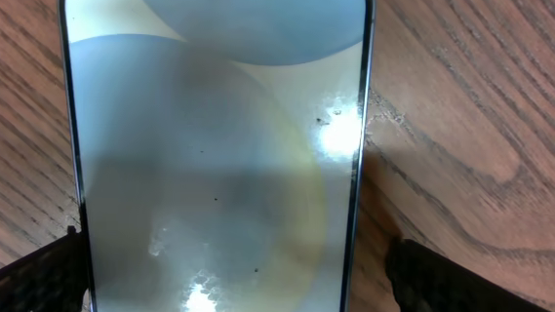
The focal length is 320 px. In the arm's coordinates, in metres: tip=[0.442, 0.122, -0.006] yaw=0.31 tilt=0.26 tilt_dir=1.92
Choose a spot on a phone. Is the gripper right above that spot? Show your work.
Phone: at (214, 131)
Going straight down, the gripper lands at: (240, 252)
Offset right in the image ≈ -0.007 m
Offset up in the image ≈ 0.038 m
Image right, in the arm's axes = (cos(yaw), sin(yaw)) = (cos(0.31), sin(0.31)) = (0.952, 0.305)
Image up, in the arm's axes = (-sin(yaw), cos(yaw)) = (-0.305, 0.952)
Move = offset right * image right + offset up * image up = -0.007 * (0.952, 0.305) + 0.038 * (-0.305, 0.952) = (-0.018, 0.034) m
New position = tip + move = (0.442, 0.122) + (-0.018, 0.034) = (0.424, 0.156) m
Distance to move = sqrt((-0.018)^2 + 0.034^2) = 0.038 m
Lined up (within 0.02 m)? 0.038 >= 0.02, so no
